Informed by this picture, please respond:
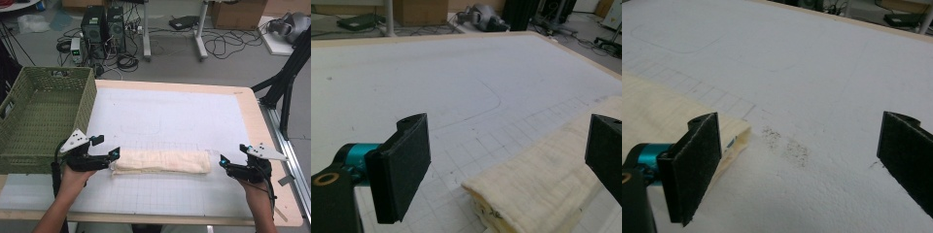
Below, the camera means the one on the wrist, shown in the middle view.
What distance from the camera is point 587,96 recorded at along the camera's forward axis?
0.358 metres

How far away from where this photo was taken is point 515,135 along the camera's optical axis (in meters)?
0.253

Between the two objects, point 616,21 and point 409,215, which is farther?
point 616,21

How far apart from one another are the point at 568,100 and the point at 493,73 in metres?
0.134

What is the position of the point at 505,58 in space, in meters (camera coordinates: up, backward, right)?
(0.117, -0.426, 0.079)

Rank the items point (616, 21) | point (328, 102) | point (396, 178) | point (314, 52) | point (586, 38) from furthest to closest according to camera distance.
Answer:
1. point (616, 21)
2. point (586, 38)
3. point (314, 52)
4. point (328, 102)
5. point (396, 178)

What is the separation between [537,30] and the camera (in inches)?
120.55

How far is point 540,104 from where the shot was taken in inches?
12.40

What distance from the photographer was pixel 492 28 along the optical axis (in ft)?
7.797

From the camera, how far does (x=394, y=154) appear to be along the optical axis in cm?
7.1

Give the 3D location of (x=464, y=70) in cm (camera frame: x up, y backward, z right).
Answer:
(7.7, -36.0, -0.3)

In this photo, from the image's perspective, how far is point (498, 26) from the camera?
7.606 ft

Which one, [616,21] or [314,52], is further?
[616,21]

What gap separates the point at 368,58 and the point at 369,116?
0.456 feet

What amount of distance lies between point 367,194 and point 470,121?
0.131m

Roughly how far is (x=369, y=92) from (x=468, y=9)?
262.2 cm

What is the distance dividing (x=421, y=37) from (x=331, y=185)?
418mm

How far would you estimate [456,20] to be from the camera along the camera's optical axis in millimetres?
2549

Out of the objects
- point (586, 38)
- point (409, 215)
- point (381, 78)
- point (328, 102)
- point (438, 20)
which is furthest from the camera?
point (586, 38)

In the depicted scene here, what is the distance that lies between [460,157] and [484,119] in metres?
0.070

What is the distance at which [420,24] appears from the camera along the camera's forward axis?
7.649 ft

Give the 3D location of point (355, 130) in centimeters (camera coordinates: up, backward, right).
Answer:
(-1.4, -22.4, -10.9)

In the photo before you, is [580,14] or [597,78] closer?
[597,78]
